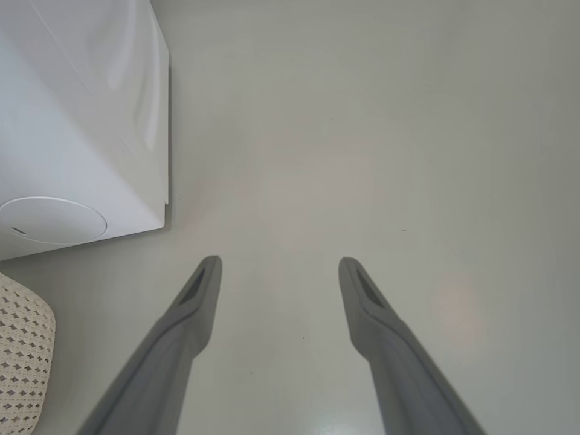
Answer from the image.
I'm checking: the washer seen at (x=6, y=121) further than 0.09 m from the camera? Yes
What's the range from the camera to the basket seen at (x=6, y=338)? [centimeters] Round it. 25
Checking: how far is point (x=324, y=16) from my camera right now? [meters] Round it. 0.60
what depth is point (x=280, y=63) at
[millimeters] 534
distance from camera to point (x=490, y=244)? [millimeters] 351
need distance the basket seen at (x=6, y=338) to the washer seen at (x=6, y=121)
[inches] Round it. 8
